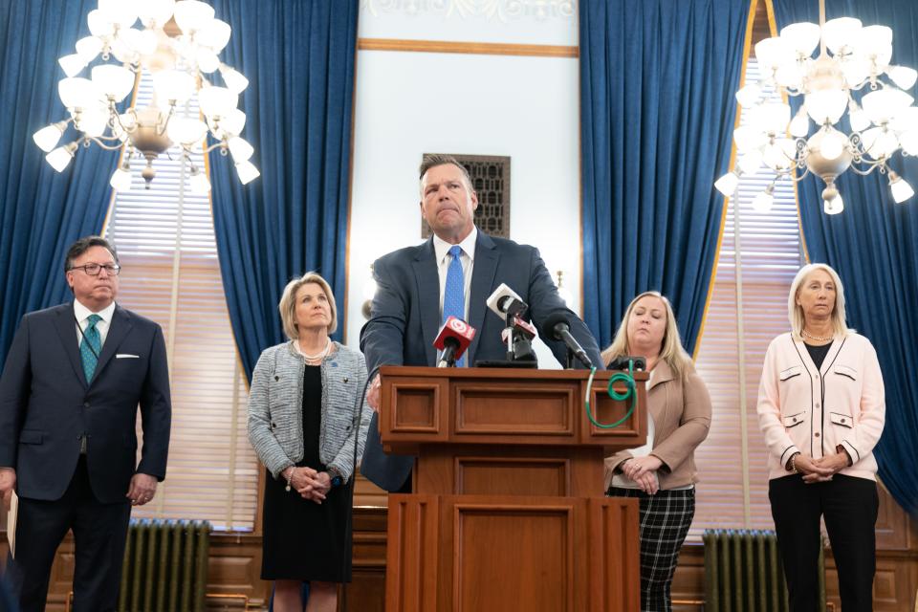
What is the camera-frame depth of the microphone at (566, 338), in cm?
217.4
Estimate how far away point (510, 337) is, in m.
2.20
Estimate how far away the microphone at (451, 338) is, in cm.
213.7
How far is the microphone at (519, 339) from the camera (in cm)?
219.1
